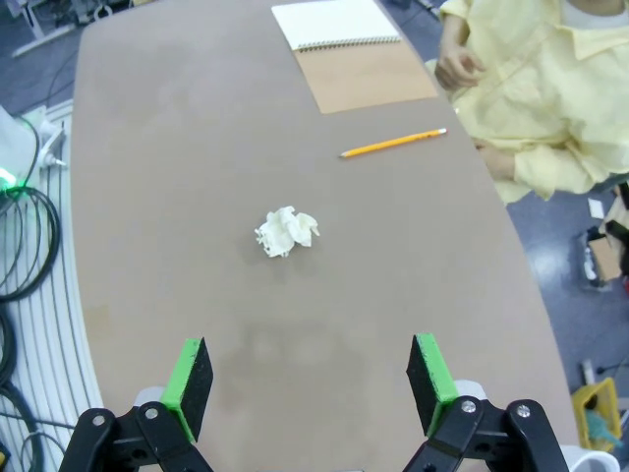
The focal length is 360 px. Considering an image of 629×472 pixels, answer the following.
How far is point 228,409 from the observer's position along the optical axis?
1.178ft

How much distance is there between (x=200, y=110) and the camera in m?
0.470

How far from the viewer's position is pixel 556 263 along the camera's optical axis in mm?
1520

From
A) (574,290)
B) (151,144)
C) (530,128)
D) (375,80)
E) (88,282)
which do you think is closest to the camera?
(88,282)

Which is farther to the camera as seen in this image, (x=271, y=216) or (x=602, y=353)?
(x=602, y=353)

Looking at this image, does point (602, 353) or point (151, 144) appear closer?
point (151, 144)

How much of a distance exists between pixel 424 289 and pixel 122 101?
1.686ft

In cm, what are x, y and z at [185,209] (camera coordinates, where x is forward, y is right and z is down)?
(42.3, -16.1, -4.4)

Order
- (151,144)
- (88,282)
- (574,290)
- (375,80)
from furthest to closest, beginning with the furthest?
(574,290) > (375,80) > (151,144) > (88,282)

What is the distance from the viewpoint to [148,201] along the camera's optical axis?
42.1 centimetres

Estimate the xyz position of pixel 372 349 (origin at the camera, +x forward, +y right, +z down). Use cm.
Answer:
(39.8, 6.7, 12.1)

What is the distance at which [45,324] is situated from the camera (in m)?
0.477

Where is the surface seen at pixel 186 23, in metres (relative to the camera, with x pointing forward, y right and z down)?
(0.529, -0.233, -0.402)

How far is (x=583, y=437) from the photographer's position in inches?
43.03

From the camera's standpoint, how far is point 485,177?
490mm

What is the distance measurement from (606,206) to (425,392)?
2.411 m

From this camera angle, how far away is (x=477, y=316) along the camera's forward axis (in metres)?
0.425

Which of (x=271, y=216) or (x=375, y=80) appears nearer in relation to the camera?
(x=271, y=216)

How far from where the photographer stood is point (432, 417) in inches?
3.81

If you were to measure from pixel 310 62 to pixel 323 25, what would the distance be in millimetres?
107

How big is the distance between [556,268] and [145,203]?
181.0 centimetres

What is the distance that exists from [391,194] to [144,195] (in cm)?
32.3

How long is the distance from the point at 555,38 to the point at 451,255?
1.423ft
